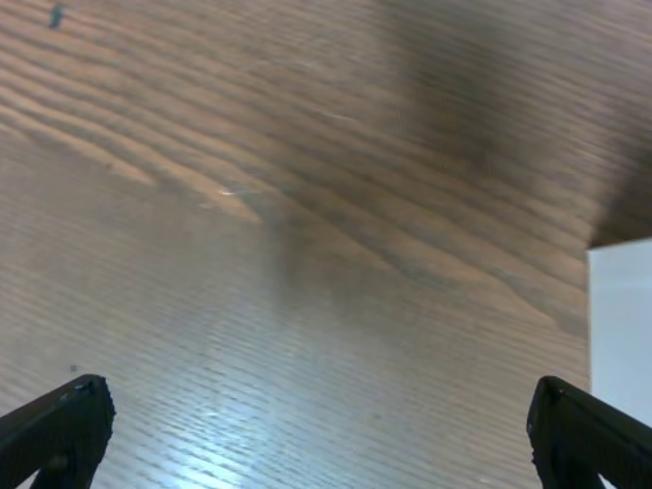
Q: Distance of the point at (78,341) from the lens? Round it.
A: roughly 0.23 m
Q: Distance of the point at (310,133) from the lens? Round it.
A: roughly 0.24 m
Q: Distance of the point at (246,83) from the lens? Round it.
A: roughly 0.24 m
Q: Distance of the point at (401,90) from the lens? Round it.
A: roughly 0.24 m
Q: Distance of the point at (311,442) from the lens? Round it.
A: roughly 0.22 m
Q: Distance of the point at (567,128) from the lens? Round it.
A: roughly 0.24 m
